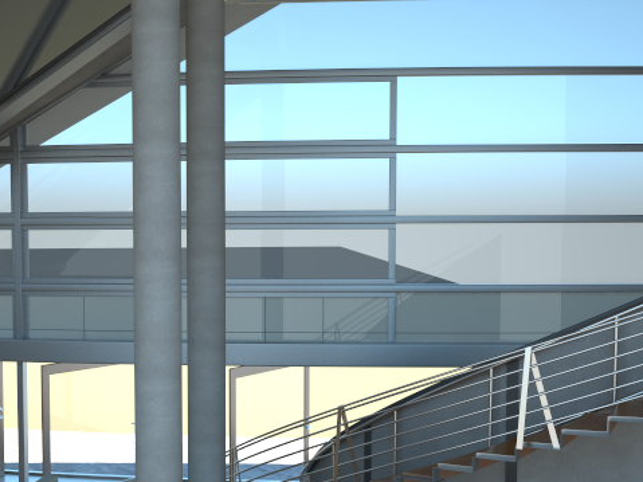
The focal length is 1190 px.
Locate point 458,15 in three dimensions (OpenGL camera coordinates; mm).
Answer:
(1707, 2830, -15527)

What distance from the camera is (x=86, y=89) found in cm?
1571

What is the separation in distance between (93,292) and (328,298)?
3132 mm

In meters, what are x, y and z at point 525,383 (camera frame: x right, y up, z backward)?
(1.58, -1.11, -9.40)

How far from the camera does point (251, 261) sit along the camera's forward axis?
15.5 metres

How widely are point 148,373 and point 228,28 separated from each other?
7366 millimetres

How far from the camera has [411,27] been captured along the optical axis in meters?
15.5

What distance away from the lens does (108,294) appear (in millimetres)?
15674

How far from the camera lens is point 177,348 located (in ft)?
30.5

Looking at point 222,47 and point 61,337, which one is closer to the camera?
point 222,47

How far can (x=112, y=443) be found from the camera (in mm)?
16542

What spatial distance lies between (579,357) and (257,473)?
6.32 metres

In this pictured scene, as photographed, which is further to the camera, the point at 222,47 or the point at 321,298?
the point at 321,298

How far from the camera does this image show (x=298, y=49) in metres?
15.5

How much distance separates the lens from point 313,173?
15492mm

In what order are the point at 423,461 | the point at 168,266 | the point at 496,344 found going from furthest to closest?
the point at 496,344 → the point at 423,461 → the point at 168,266

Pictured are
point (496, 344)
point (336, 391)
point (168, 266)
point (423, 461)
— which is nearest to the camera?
point (168, 266)

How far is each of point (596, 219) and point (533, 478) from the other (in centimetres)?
567

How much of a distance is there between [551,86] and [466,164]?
1.43 meters

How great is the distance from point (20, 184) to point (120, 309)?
216cm

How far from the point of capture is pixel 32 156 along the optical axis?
51.7 feet

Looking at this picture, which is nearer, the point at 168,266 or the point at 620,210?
the point at 168,266

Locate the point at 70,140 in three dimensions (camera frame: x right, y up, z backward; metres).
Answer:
(-3.33, 1.34, -15.74)
